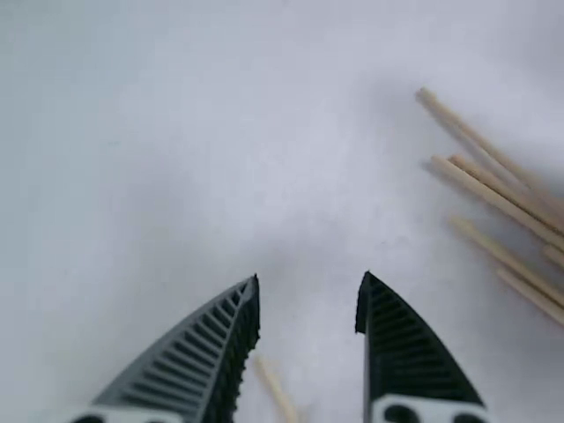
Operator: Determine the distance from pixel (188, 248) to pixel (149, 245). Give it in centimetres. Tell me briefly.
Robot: The distance from pixel (188, 248) to pixel (149, 245) is 2.3 cm.
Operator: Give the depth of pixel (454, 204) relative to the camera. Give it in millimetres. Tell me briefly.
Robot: Pixel (454, 204) has a depth from the camera of 207 mm.
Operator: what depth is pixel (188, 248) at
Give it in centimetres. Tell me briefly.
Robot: The camera sees pixel (188, 248) at a depth of 21.8 cm.
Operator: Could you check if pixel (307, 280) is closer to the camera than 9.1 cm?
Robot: no
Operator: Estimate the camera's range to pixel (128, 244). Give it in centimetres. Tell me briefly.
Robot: Pixel (128, 244) appears at a camera distance of 22.4 cm.
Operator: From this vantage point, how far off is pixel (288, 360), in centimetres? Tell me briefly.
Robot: From where the picture was taken, pixel (288, 360) is about 18.5 cm away.
